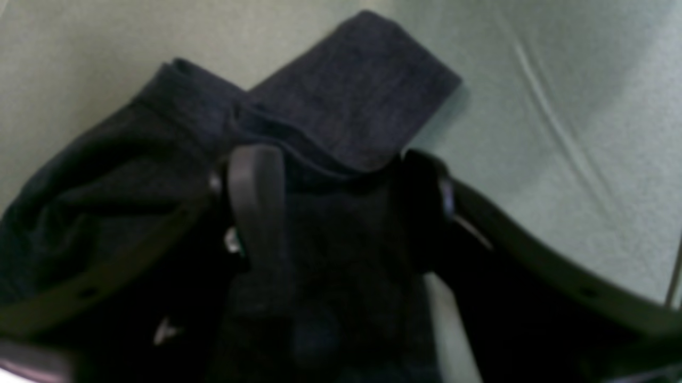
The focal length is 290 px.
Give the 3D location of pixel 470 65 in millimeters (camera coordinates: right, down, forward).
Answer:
(52, -52, 118)

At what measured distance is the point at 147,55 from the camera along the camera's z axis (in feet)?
0.468

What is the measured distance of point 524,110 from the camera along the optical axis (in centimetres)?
11.4

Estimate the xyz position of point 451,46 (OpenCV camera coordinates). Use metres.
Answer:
(0.045, -0.060, 0.120)

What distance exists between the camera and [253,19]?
135 millimetres

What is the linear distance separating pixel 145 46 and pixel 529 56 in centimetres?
17.5

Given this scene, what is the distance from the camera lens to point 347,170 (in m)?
0.104

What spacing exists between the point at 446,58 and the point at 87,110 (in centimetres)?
17.4

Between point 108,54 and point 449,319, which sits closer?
point 449,319

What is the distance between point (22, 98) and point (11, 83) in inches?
0.50

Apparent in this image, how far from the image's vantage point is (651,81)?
0.347ft

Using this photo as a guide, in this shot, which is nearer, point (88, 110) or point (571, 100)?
point (571, 100)

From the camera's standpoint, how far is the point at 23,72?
154mm

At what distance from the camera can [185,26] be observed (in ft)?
0.461

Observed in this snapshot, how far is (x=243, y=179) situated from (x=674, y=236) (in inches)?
5.84

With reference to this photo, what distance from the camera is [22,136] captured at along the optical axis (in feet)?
0.496

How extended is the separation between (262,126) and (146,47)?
0.289 ft

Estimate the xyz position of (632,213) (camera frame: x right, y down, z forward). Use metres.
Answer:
(0.105, 0.008, 0.104)

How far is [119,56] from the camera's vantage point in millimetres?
145

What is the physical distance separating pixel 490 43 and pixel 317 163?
0.086m
